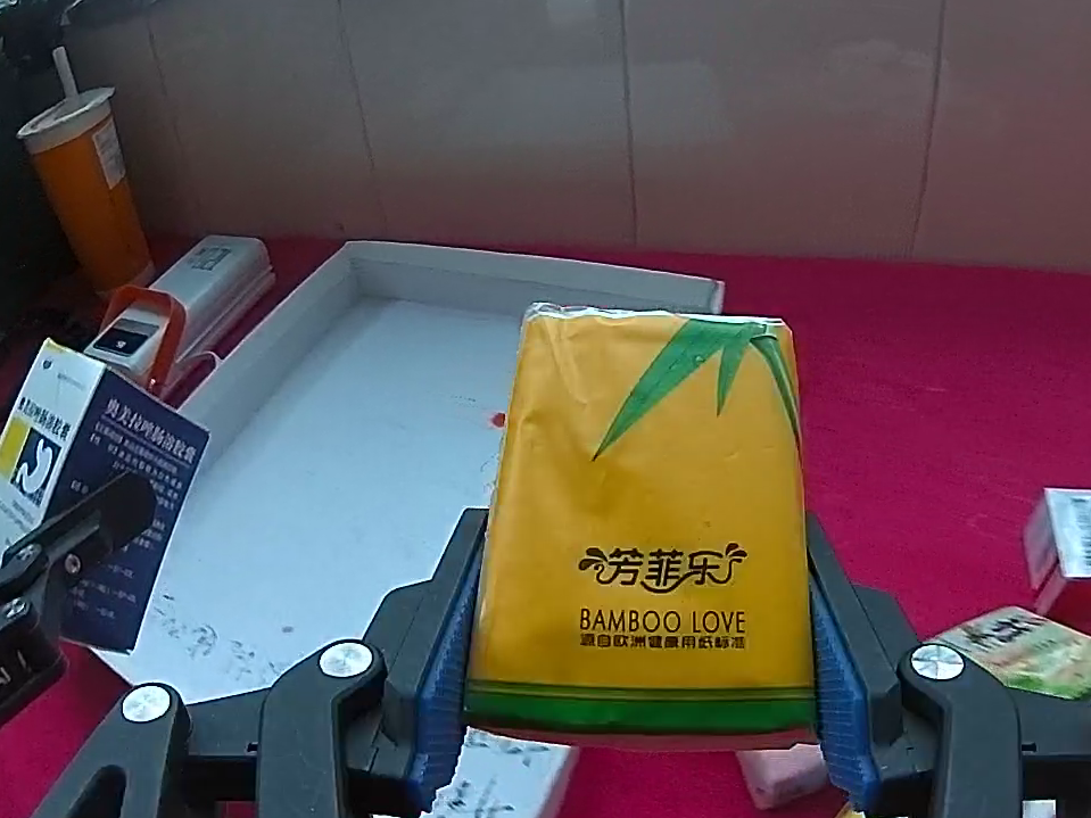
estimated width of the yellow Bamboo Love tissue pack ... 4.5 centimetres
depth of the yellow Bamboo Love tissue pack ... 9.3 centimetres
